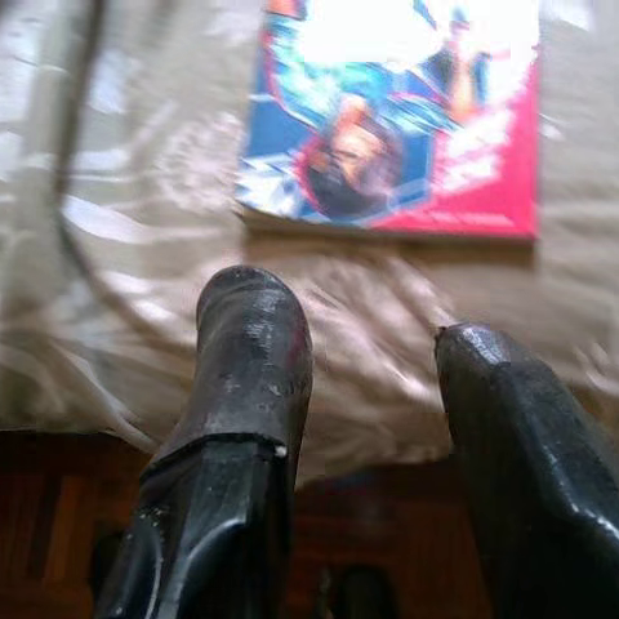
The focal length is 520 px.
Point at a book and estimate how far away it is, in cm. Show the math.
Pixel: (399, 121)
Edges: (248, 116), (538, 120)
Apparent size = √((538 − 248)² + (120 − 116)²) = 290 px
Real size ≈ 15.5 cm
Distance from the camera = focal length × real size / apparent size = 520 × 15.5 / 290 = 27.8 cm
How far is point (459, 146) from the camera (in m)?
0.270
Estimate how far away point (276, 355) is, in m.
0.070
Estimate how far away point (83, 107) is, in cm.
29.4
